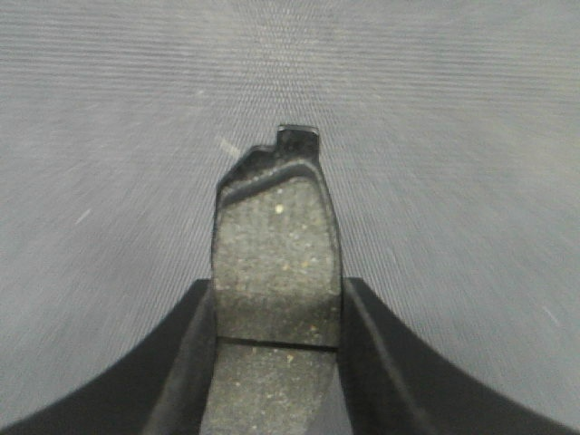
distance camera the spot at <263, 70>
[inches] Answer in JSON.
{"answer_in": 7.6}
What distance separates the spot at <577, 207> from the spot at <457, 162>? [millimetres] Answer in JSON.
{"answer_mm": 57}
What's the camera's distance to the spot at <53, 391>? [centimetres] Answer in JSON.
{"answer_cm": 18.2}
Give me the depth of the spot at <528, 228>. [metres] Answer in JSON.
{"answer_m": 0.195}
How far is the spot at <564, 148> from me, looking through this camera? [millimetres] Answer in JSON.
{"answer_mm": 198}
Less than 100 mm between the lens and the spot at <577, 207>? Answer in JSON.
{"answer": false}
